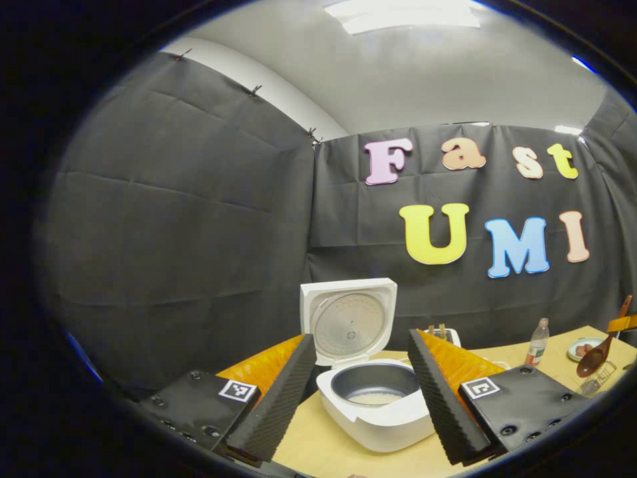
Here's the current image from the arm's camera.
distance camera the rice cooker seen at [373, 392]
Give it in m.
The rice cooker seen at [373, 392] sits about 0.442 m away.
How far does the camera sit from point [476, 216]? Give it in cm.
The depth is 78.5 cm.
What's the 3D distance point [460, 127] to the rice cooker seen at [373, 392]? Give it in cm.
Around 151.1 cm, point to point.
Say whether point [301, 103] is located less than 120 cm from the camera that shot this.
No.
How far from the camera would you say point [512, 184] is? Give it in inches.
It's 27.1 in away.
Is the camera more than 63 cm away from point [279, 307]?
Yes.
